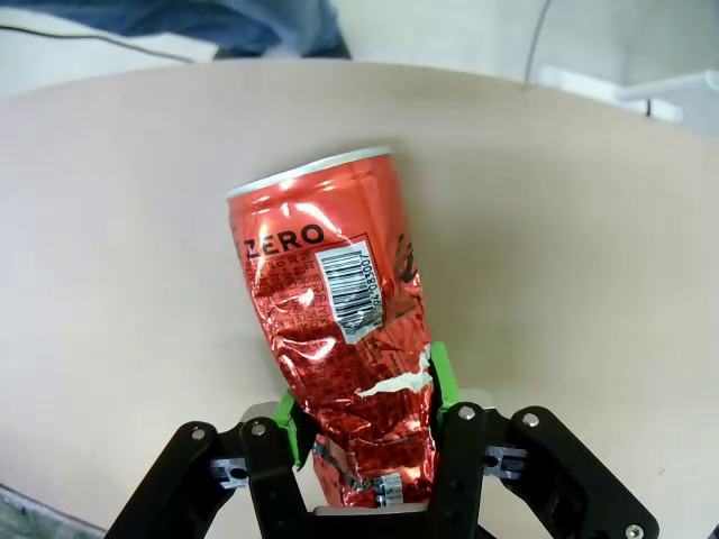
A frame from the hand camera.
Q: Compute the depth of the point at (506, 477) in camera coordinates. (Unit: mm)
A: 101
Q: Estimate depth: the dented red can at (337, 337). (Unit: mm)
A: 109
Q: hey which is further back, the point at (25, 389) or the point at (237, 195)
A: point at (25, 389)
